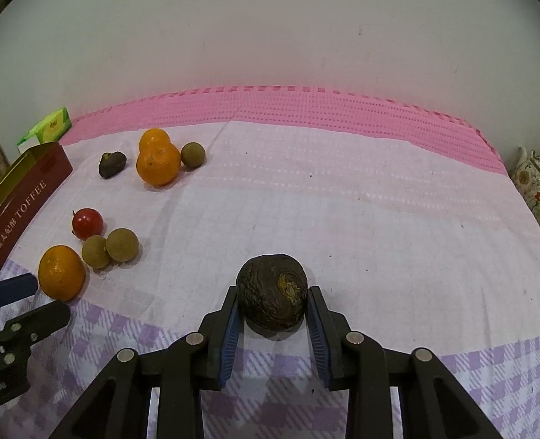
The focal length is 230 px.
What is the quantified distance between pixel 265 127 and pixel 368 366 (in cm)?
25.9

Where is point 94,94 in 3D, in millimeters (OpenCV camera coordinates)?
(-423, -312, 390)

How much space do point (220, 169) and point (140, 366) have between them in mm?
175

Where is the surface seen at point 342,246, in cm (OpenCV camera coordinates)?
(4.7, 1.7, 14.8)

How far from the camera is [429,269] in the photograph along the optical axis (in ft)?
0.435

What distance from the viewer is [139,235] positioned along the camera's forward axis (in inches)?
6.19

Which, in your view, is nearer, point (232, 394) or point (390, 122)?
point (232, 394)

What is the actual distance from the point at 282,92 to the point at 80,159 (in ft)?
1.109

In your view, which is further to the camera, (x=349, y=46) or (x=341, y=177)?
(x=349, y=46)

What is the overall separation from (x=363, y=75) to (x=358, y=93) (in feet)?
0.116

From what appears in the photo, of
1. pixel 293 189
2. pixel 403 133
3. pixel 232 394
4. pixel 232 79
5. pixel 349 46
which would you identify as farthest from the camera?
pixel 232 79

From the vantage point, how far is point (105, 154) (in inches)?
8.20

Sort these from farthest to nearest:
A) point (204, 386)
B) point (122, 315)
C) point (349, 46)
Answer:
1. point (349, 46)
2. point (122, 315)
3. point (204, 386)

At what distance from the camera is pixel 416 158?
22.5cm

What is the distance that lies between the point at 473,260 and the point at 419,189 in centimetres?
8.5

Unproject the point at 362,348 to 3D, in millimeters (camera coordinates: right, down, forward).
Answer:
(32, 44, 67)

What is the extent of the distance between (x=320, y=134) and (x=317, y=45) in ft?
0.681

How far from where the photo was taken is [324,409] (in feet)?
0.271

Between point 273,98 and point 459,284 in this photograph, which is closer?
point 459,284

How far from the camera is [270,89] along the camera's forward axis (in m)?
0.361

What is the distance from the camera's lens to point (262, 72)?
359mm

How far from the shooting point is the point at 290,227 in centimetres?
16.0

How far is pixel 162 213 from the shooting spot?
0.172 m
